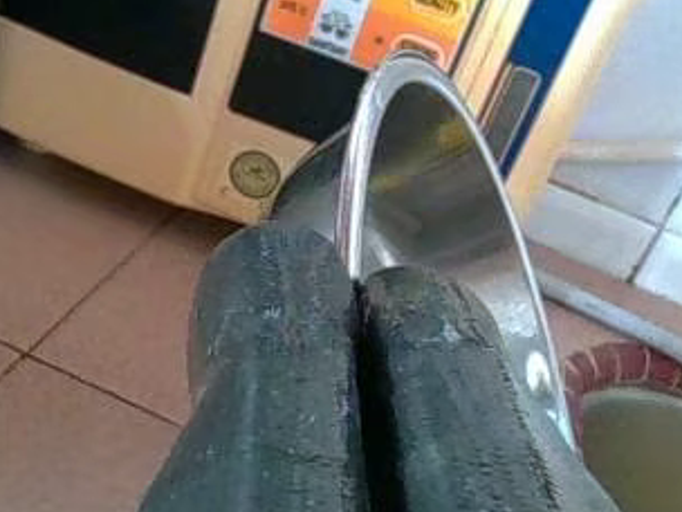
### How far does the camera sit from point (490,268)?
226 mm.

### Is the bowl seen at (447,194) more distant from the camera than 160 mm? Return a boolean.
True

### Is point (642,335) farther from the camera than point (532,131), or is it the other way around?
Point (642,335).

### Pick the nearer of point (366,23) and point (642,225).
Point (366,23).

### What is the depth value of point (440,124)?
201 mm.

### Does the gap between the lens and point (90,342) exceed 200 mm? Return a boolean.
True

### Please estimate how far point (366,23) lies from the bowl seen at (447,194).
121 mm.

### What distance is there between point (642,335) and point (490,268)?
255 mm.

